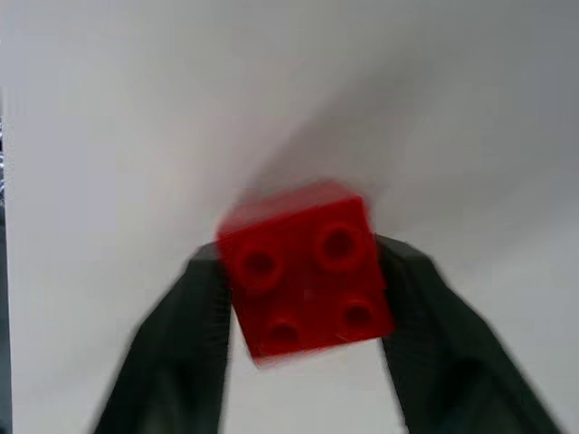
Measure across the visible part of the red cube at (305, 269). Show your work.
Physical size ≈ 3.3 cm
Endpoints: (232, 289), (375, 252)
Size in the image = √((375 − 232)² + (289 − 252)²) = 148 px
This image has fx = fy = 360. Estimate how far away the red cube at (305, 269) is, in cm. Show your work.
Depth = focal length × physical size / size in the image = 360 × 3.3 / 148 = 8.0 cm
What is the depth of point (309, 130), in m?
0.101
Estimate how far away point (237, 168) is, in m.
0.104
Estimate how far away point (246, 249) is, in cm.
7.7
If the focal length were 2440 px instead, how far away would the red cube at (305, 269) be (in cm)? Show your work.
Depth = focal length × physical size / size in the image = 2440 × 3.3 / 148 = 54.4 cm
